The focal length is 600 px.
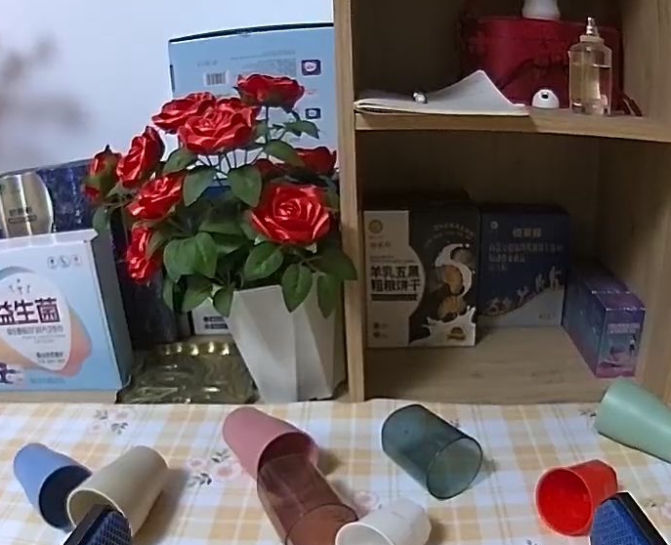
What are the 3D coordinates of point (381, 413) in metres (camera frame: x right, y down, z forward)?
(0.055, 0.170, 0.717)

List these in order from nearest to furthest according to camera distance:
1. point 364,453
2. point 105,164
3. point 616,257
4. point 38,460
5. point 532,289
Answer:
point 38,460
point 364,453
point 105,164
point 616,257
point 532,289

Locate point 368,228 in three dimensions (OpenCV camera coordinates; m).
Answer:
(0.048, -0.065, 0.879)

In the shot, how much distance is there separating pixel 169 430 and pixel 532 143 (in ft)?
2.358

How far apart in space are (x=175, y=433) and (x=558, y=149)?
0.744 m

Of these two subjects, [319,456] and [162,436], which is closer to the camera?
[319,456]

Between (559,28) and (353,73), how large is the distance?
354 mm

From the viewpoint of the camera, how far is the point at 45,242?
0.801 metres

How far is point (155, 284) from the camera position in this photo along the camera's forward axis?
94.6 cm

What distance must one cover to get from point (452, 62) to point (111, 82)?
0.583 meters

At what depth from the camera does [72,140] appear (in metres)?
1.029

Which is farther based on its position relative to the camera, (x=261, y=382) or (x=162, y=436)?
(x=261, y=382)

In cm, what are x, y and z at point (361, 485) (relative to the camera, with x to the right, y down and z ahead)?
(2.7, 21.8, 59.3)

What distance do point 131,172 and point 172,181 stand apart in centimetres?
7.4

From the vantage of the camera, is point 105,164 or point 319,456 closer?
point 319,456

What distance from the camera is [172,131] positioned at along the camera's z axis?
0.659 meters

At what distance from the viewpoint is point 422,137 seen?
97.4 cm

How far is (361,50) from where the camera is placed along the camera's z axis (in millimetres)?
922

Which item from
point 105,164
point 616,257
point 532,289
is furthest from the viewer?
point 532,289

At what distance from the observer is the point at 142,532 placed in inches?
20.88

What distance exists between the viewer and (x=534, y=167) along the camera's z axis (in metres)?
0.971

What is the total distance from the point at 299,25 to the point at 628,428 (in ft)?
2.364

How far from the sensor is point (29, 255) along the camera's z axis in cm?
79.3
